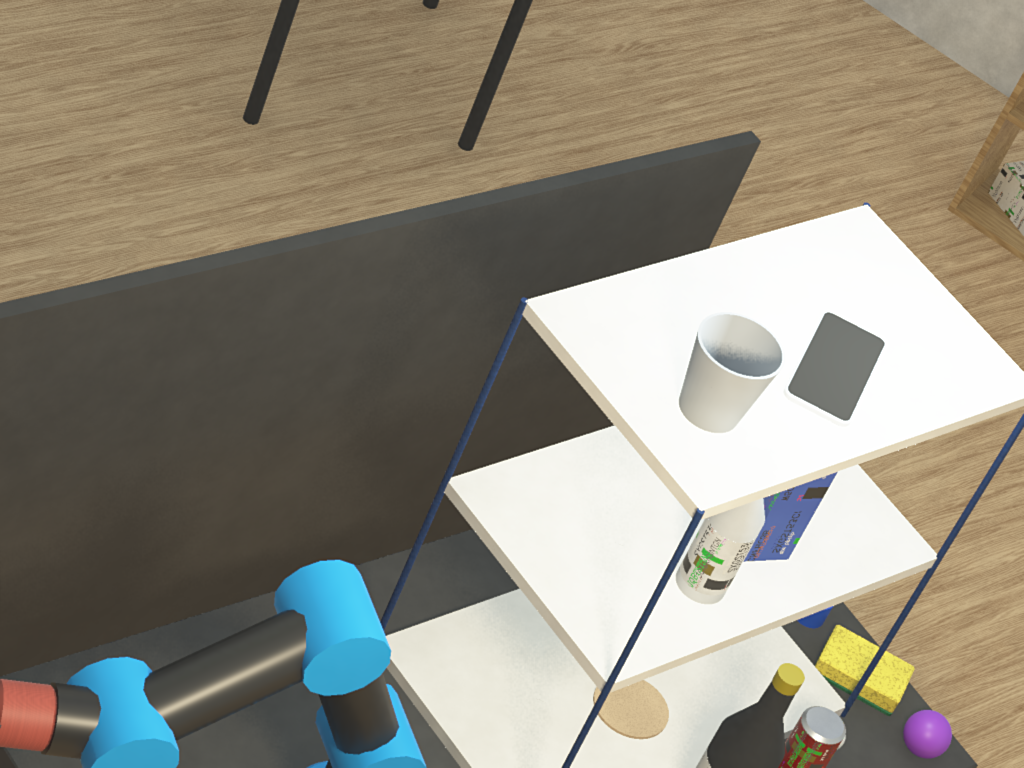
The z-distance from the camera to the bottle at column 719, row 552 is 3.14 m.
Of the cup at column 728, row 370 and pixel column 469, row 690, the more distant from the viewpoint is pixel column 469, row 690.
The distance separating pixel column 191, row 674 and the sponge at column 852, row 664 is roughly 1.01 m.
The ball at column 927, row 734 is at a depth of 3.51 m.
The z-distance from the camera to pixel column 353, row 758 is 3.06 m.
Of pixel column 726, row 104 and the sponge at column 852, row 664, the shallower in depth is the sponge at column 852, row 664.
